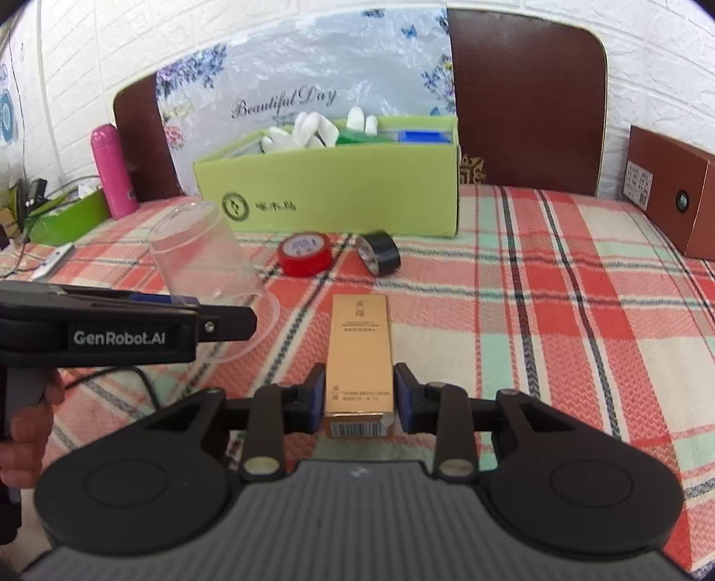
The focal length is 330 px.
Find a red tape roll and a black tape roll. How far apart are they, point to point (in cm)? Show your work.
Red tape roll: pixel (305, 253), depth ~ 26.9 cm
Black tape roll: pixel (379, 253), depth ~ 24.8 cm
Gap in the image plane ~ 5.9 cm
Depth gap = 26.9 - 24.8 = 2.1 cm
Distance = sqrt(gap in the image plane**2 + depth gap**2) = sqrt(5.9**2 + 2.1**2) = 6.3 cm
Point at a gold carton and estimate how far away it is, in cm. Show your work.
Pixel: (360, 358)
Edges: (327, 366), (392, 365)
Size in pixels = sqrt((392 - 327)**2 + (366 - 365)**2) = 65 px
Physical size ~ 2.6 cm
Distance from the camera = focal length * physical size / size in pixels = 330 * 2.6 / 65 = 13.2 cm
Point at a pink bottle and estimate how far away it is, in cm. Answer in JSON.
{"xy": [113, 172], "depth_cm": 48.6}
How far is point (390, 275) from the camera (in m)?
0.263
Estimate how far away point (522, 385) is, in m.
0.167
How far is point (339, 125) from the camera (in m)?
0.398
